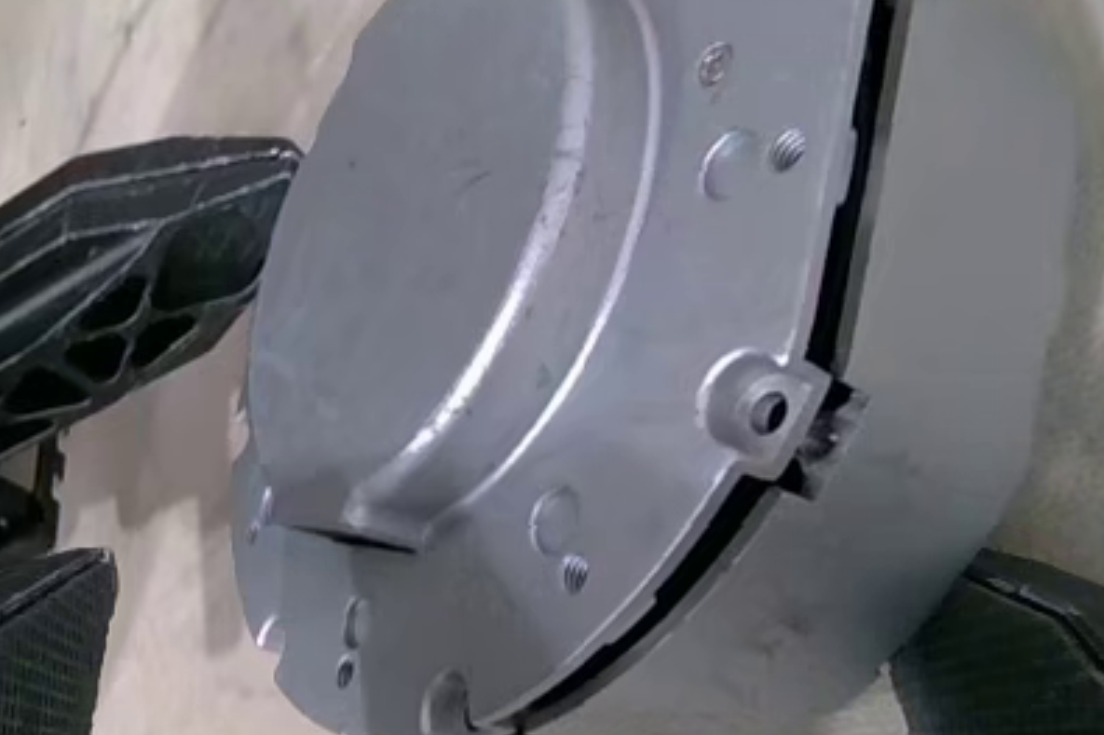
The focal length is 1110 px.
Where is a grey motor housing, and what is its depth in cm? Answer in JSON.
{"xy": [663, 286], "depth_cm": 8.0}
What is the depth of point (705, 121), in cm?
7.9
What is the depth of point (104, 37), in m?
0.302
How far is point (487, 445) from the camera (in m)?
0.092
